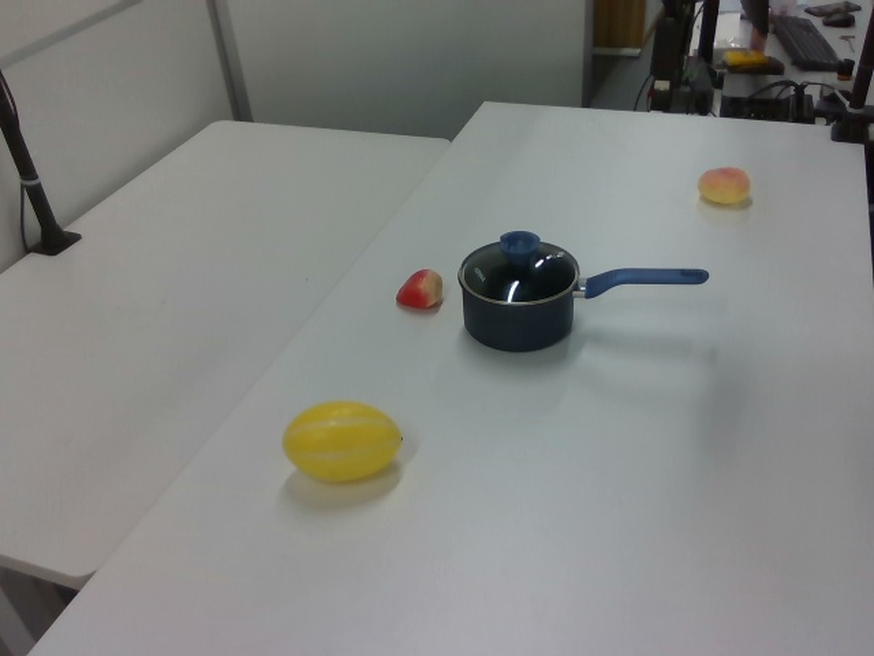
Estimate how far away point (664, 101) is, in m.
0.938
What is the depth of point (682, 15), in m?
0.904
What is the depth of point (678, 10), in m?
0.901
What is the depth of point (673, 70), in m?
0.902
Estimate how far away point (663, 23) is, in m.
0.888
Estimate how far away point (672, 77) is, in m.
0.904
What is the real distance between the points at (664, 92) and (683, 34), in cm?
6.4
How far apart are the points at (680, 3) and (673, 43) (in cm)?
4.7
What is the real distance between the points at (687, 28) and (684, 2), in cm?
3.4
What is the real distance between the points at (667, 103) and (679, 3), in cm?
10.6
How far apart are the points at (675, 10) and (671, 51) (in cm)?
4.9
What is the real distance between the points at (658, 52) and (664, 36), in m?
0.017
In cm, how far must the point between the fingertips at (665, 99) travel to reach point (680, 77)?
4.7
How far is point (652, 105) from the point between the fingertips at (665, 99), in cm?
5.0
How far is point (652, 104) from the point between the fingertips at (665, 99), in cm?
5.1
